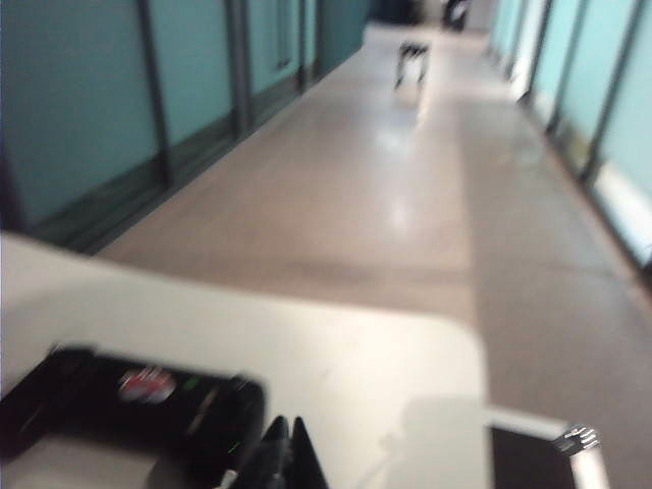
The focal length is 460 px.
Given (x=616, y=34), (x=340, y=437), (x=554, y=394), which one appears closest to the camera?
(x=340, y=437)

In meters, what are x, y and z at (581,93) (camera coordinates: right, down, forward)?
(1.639, -0.985, 3.062)

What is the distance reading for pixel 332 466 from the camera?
1.272 feet

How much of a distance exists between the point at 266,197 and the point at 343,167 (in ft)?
2.172

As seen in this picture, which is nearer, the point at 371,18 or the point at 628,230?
the point at 628,230

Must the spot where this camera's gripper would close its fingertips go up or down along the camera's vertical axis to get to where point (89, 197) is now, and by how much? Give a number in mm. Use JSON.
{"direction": "up", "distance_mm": 221}

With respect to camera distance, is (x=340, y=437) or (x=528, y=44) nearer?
(x=340, y=437)

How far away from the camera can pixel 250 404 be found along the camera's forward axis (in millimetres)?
385

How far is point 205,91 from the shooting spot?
105.39 inches

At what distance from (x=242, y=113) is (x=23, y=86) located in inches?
71.88

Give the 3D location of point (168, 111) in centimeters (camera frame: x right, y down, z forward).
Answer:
(-81.9, -66.0, 233.3)

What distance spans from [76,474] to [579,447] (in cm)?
61.5

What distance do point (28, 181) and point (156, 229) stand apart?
61.9 cm

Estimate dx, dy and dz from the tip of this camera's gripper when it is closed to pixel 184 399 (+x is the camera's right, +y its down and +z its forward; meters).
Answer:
(-0.118, 0.099, 0.307)

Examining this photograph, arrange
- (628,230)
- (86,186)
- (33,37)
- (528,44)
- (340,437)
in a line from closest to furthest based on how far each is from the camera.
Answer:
(340,437) → (33,37) → (86,186) → (628,230) → (528,44)

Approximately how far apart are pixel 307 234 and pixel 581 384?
1226 mm

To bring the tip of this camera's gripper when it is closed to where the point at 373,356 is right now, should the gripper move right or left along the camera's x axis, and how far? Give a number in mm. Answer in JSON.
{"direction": "right", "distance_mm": 54}

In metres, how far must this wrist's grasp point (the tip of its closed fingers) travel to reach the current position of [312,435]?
0.344

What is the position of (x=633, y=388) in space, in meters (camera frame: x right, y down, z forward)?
(0.905, 0.438, 1.395)

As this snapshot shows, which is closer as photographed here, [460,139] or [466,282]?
[466,282]

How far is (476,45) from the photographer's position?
6.778 metres

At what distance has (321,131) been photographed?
3.556m

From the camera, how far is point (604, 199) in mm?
2514

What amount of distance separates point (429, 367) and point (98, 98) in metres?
1.817

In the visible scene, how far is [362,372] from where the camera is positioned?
1.576 ft

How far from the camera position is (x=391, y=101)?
447.6 cm

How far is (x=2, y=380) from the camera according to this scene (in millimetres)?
447
